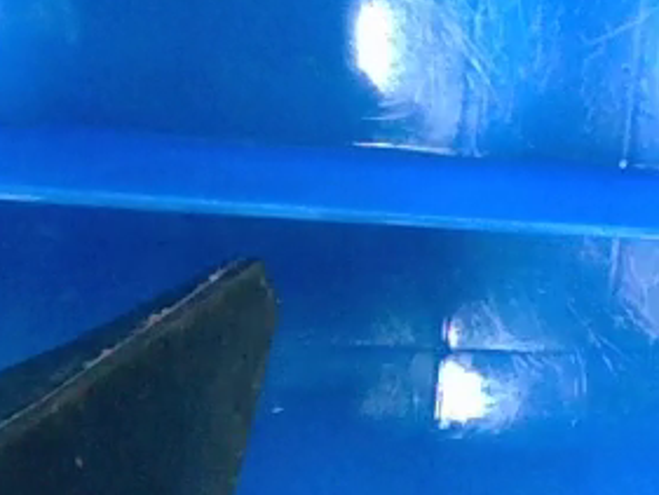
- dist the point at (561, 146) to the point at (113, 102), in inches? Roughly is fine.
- I get 3 inches.
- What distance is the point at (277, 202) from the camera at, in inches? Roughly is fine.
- It's about 6 inches away.
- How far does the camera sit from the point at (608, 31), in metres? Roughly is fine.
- It's 0.19 metres away.
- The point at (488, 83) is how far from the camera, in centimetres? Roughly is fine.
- Estimated at 19 centimetres.
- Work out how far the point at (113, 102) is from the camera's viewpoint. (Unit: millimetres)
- 191 millimetres from the camera.
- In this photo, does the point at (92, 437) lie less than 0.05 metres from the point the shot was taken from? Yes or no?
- no
